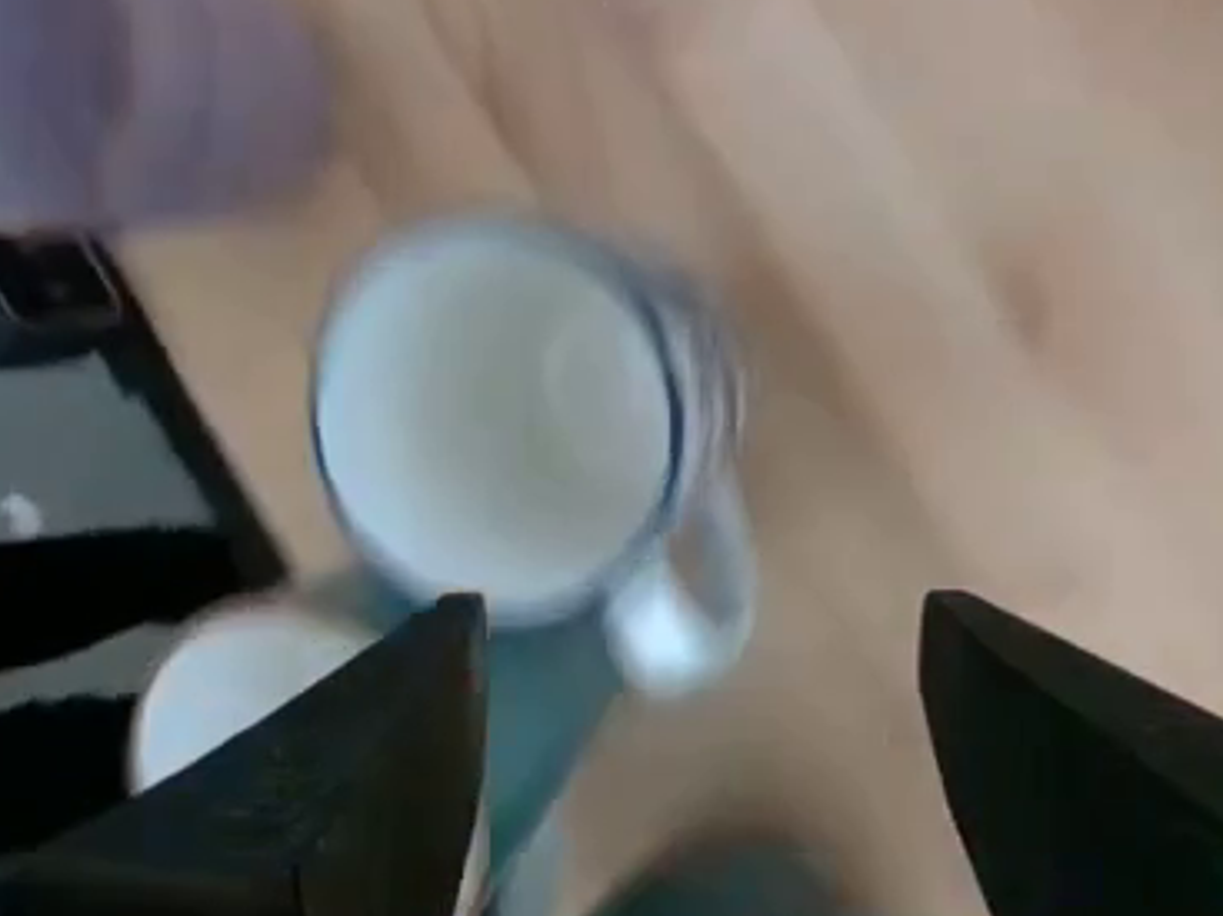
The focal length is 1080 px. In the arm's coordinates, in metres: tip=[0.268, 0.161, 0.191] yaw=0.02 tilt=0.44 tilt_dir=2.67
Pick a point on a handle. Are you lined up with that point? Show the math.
Handle: pixel (678, 624)
Going straight down, the gripper lands at: (933, 410)
Gap right in the image ≈ -0.039 m
Gap up in the image ≈ -0.034 m
Image right, in the arm's axes = (cos(yaw), sin(yaw)) = (cos(0.02), sin(0.02)) = (1.000, 0.020)
Image up, in the arm's axes = (-sin(yaw), cos(yaw)) = (-0.020, 1.000)
Move = gap right * image right + gap up * image up = -0.039 * (1.000, 0.020) + (-0.034) * (-0.020, 1.000) = (-0.038, -0.035) m
Goal = tip + move = (0.268, 0.161) + (-0.038, -0.035) = (0.230, 0.126) m
Length of the move = sqrt((-0.038)^2 + (-0.035)^2) = 0.052 m
Lined up (within 0.02 m)? 0.052 >= 0.02, so no
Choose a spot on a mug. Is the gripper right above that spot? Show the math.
Mug: pixel (524, 368)
Going straight down, the gripper lands at: (933, 410)
Gap right in the image ≈ -0.068 m
Gap up in the image ≈ 0.018 m
Image right, in the arm's axes = (cos(yaw), sin(yaw)) = (cos(0.02), sin(0.02)) = (1.000, 0.020)
Image up, in the arm's axes = (-sin(yaw), cos(yaw)) = (-0.020, 1.000)
Move = gap right * image right + gap up * image up = -0.068 * (1.000, 0.020) + 0.018 * (-0.020, 1.000) = (-0.068, 0.017) m
Goal = tip + move = (0.268, 0.161) + (-0.068, 0.017) = (0.200, 0.178) m
Length of the move = sqrt((-0.068)^2 + 0.017^2) = 0.070 m
Lined up (within 0.02 m)? 0.070 >= 0.02, so no
